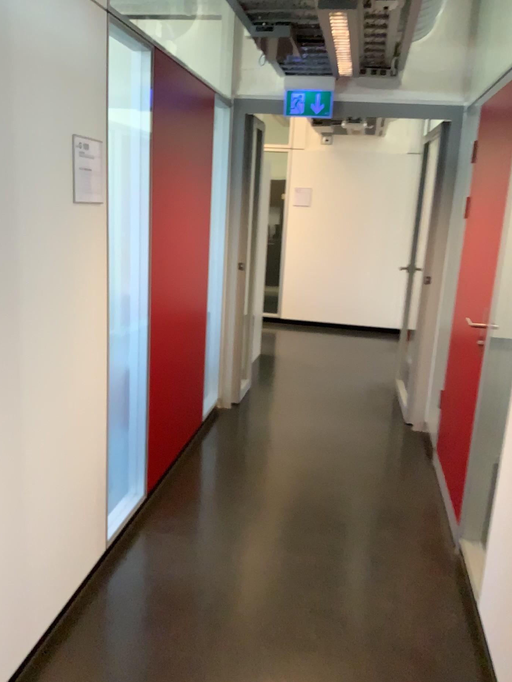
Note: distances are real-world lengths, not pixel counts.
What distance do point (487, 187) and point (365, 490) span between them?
5.55 ft

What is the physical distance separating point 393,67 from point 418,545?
97.6 inches

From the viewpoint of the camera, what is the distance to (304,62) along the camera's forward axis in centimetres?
328

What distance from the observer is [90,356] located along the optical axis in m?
2.17

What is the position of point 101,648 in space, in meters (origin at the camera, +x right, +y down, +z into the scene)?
(-0.53, 1.05, 2.05)

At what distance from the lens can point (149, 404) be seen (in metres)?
2.90

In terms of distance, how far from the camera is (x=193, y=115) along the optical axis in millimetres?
3144

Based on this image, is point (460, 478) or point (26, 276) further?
point (460, 478)

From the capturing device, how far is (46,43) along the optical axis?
1672 millimetres

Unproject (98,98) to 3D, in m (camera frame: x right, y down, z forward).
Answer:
(-0.54, -0.84, 2.04)

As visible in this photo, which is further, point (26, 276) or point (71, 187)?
point (71, 187)

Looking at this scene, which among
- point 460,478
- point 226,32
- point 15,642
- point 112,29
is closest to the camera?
point 15,642

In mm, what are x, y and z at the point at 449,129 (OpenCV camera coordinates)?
(1257, -1380, 3849)

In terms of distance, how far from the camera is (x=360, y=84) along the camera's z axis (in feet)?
12.6

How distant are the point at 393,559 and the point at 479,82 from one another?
2842 millimetres

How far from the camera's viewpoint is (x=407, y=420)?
168 inches

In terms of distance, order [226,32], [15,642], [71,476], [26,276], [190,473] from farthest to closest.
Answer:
[226,32] → [190,473] → [71,476] → [15,642] → [26,276]

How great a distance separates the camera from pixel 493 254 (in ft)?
8.52

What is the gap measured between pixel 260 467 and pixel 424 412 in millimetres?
1200

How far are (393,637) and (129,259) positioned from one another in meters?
1.83

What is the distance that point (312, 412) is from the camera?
4.41 meters

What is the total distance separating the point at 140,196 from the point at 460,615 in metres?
2.17

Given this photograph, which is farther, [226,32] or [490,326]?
[226,32]
